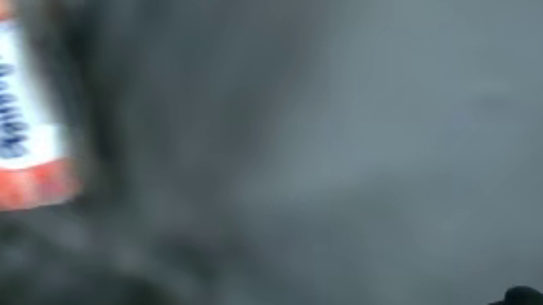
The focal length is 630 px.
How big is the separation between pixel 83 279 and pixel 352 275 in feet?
0.260

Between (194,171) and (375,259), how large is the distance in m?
0.056

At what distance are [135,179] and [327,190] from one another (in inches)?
2.09

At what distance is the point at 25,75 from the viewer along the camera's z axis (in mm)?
137

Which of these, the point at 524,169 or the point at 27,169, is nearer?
the point at 27,169

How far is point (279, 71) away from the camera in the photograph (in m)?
0.160

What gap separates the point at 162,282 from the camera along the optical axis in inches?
7.34

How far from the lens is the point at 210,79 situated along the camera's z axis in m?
0.161

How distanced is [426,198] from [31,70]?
10.7 centimetres

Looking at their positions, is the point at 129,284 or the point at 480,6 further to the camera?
the point at 129,284

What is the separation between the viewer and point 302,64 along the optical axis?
0.159 m

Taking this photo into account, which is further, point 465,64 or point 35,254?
point 35,254

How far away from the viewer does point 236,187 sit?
0.569ft

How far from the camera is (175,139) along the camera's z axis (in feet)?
0.551

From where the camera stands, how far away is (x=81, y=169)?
0.154m

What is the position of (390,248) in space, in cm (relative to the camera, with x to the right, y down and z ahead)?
(3.2, 2.6, 17.9)

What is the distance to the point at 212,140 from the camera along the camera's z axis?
168 millimetres

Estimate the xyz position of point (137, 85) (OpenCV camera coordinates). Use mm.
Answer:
(-36, -18, 162)

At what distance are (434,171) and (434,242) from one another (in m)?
0.021

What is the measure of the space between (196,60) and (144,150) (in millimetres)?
30

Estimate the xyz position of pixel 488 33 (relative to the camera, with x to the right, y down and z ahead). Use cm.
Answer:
(5.2, -2.9, 15.5)
